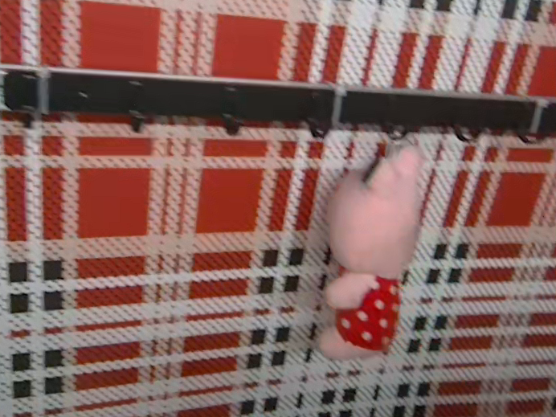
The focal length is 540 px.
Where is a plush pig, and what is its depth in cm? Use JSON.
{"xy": [378, 199], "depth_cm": 49.3}
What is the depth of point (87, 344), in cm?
57.4
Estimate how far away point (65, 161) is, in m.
0.49
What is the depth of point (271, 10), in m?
0.49
